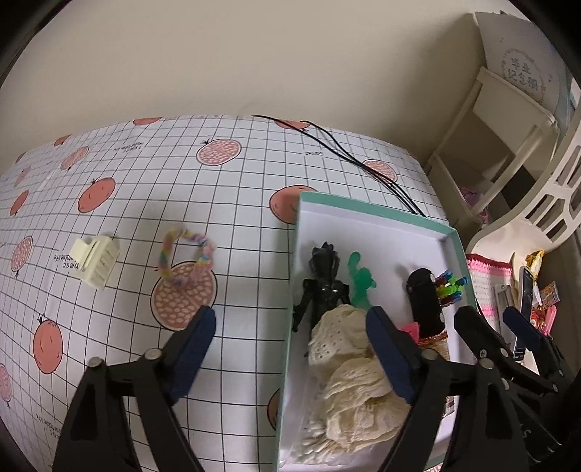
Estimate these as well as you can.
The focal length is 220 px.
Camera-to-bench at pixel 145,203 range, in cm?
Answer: The bench at pixel 145,203 sits 22.9 centimetres from the camera.
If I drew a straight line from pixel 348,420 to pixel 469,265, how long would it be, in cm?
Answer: Measured in 3D, the distance from pixel 348,420 to pixel 469,265 is 30.9 centimetres.
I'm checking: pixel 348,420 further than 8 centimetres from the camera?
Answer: Yes.
